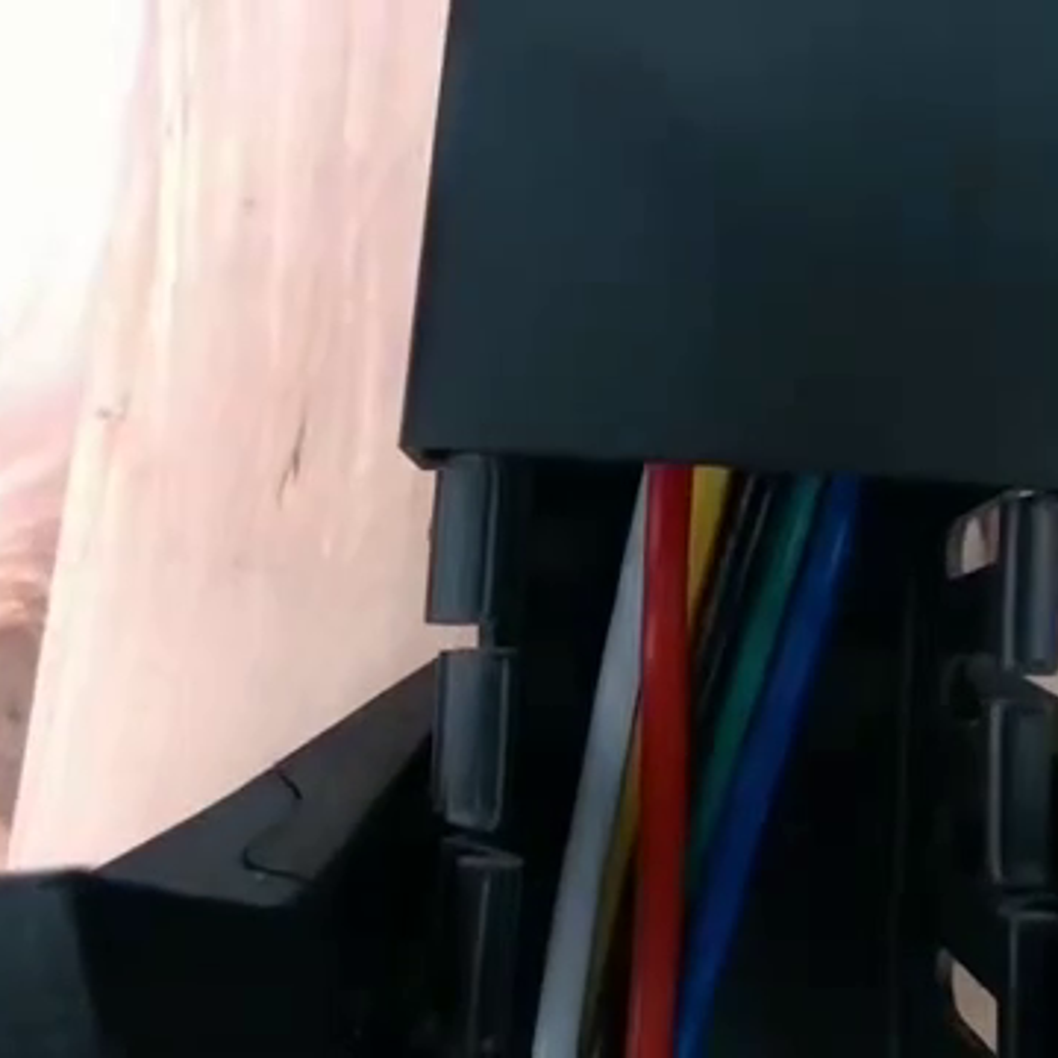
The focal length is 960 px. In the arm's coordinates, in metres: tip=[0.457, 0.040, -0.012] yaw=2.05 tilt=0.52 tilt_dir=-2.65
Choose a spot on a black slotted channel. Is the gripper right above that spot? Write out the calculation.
Black slotted channel: at (765, 239)
Going straight down, the gripper lands at: (716, 703)
Offset right in the picture: about 0.002 m
Offset up in the picture: about 0.034 m
Picture right, in the arm's axes = (cos(yaw), sin(yaw)) = (cos(2.05), sin(2.05)) = (-0.461, 0.887)
Picture up, in the arm's axes = (-sin(yaw), cos(yaw)) = (-0.887, -0.461)
Move = offset right * picture right + offset up * picture up = 0.002 * (-0.461, 0.887) + 0.034 * (-0.887, -0.461) = (-0.031, -0.014) m
New position = tip + move = (0.457, 0.040) + (-0.031, -0.014) = (0.426, 0.026) m
Distance to move = sqrt((-0.031)^2 + (-0.014)^2) = 0.034 m
Lined up (within 0.02 m)? 0.034 >= 0.02, so no
